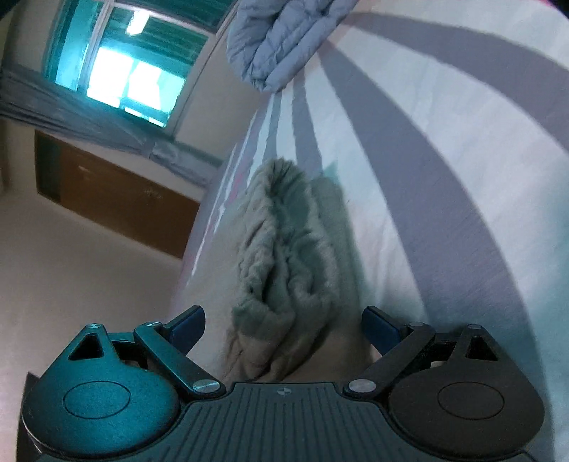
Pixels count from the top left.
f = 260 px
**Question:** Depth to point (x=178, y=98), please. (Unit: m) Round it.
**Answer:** It's about 1.4 m away.

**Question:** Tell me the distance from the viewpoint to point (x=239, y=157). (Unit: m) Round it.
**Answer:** 0.8 m.

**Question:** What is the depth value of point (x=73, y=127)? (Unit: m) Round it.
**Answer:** About 1.3 m from the camera.

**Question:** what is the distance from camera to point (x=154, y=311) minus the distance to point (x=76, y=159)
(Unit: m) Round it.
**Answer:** Roughly 0.5 m.

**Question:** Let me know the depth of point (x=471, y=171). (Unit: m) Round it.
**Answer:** Around 0.1 m.

